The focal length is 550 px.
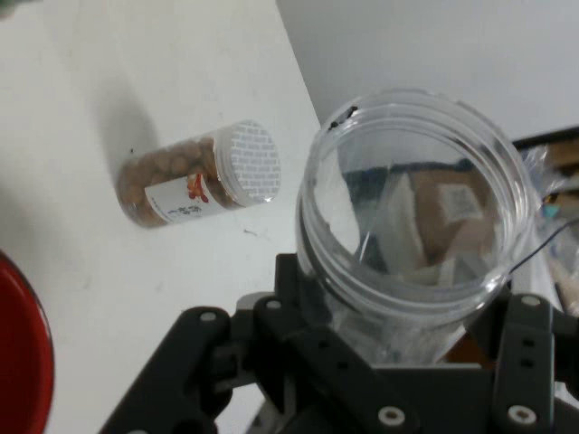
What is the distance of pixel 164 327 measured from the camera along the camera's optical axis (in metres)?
0.458

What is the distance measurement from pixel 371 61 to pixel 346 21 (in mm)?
87

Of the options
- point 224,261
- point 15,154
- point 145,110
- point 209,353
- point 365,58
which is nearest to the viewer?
point 209,353

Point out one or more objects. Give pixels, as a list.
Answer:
- jar [412,207]

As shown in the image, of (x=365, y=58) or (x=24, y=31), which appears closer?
(x=24, y=31)

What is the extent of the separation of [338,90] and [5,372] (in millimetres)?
881

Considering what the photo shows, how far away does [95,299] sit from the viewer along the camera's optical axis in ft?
1.338

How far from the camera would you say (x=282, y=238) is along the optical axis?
639 mm

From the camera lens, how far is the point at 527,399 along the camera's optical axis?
0.326ft

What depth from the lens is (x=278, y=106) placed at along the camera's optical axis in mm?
689

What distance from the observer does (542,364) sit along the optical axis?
111 millimetres

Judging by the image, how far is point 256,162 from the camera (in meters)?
0.413

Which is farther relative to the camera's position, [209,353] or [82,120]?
[82,120]

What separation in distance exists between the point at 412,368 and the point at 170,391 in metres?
0.051

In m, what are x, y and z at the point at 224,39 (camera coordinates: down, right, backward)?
(-0.198, -0.073, -0.615)

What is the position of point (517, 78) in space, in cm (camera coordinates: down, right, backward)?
(-24.2, 39.8, -96.5)

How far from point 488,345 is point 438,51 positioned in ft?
2.946

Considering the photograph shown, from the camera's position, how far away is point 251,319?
0.147 metres
